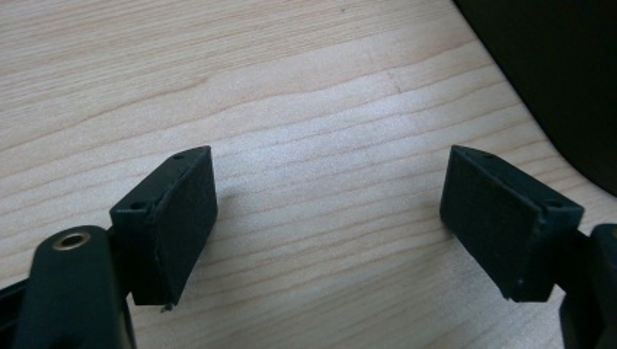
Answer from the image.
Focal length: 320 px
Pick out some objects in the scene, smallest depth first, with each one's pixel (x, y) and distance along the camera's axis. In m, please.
1. black object: [79, 282]; 0.054 m
2. black object: [524, 233]; 0.071 m
3. black object: [559, 55]; 0.100 m

